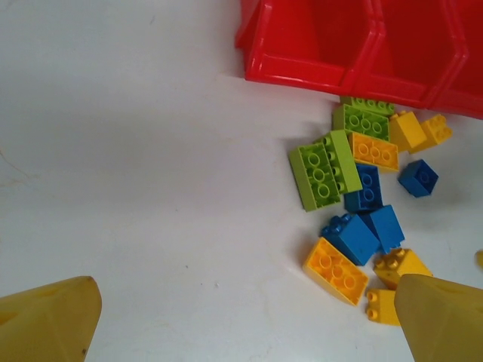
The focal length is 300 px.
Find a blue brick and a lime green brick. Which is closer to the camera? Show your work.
Blue brick: pixel (418, 177), depth ~ 33.9 cm
Lime green brick: pixel (309, 161), depth ~ 28.9 cm
Depths: 28.9 < 33.9
Closer: lime green brick
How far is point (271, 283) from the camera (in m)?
0.27
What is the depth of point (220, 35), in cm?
31.3
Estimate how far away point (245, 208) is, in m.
0.28
